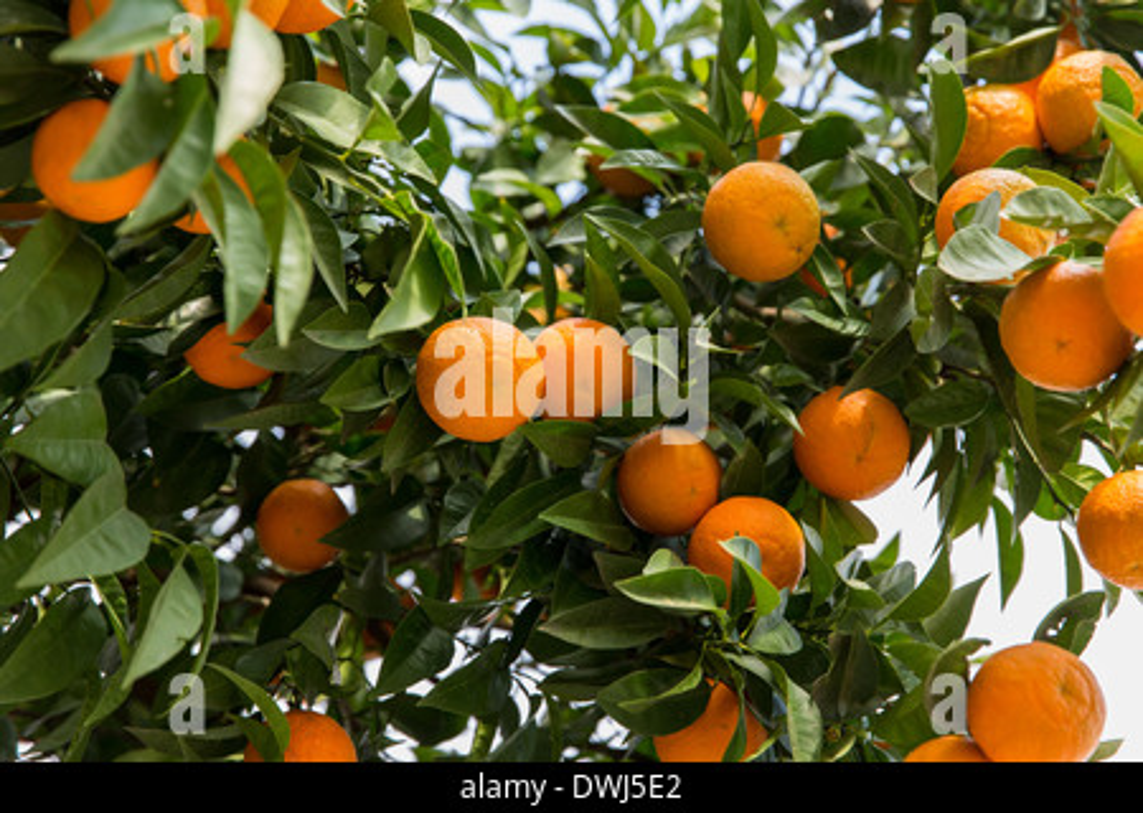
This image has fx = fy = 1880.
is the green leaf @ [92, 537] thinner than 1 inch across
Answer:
no
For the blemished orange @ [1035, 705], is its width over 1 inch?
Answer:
yes
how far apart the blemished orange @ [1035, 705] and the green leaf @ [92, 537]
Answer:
roughly 20.2 inches
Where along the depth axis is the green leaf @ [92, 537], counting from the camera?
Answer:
roughly 38.8 inches
